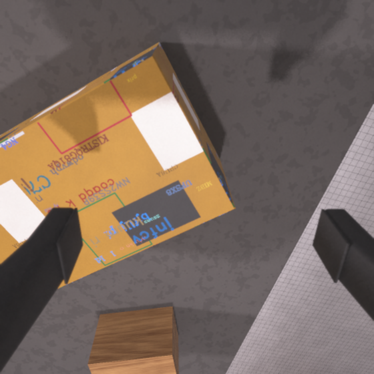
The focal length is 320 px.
What would it take, sideways and vertically, for the arm to point at the block seen at (135, 343)?
Options: 5.2 centimetres right and 20.4 centimetres up | 5.2 centimetres left and 20.4 centimetres up | 5.2 centimetres left and 20.4 centimetres down | 5.2 centimetres right and 20.4 centimetres down
Answer: 5.2 centimetres left and 20.4 centimetres down
Along the gripper's axis, how far is the block seen at (135, 343) ahead of the jaws?
Options: 23.6 centimetres | 9.6 centimetres | 15.0 centimetres
Answer: 9.6 centimetres
